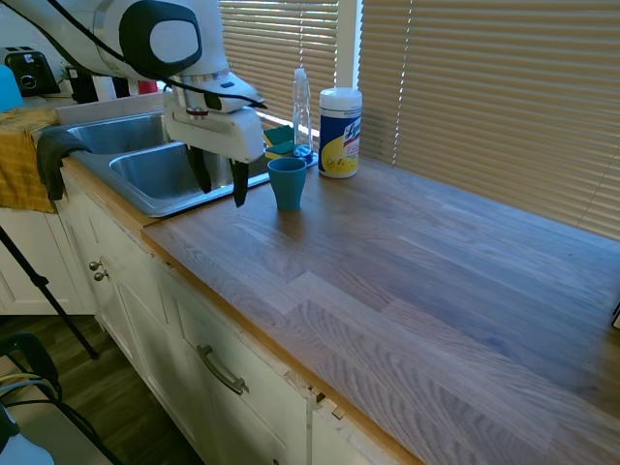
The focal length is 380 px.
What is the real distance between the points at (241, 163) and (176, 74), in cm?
16.4
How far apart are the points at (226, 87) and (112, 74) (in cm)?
14.3
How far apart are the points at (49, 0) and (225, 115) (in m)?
0.230
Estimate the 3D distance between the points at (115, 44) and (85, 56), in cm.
7.2
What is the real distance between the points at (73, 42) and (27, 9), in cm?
5.0
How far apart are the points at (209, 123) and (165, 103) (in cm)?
10.2
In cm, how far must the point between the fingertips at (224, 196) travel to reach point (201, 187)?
4.6
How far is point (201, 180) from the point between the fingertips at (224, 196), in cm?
5.0
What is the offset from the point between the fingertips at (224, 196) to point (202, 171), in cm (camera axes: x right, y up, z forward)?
-3.7, 4.3, -0.6
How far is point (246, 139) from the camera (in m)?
0.548
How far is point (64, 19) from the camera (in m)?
0.456
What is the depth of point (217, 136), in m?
0.585
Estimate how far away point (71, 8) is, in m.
0.456
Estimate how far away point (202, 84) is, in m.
0.532
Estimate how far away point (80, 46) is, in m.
0.461
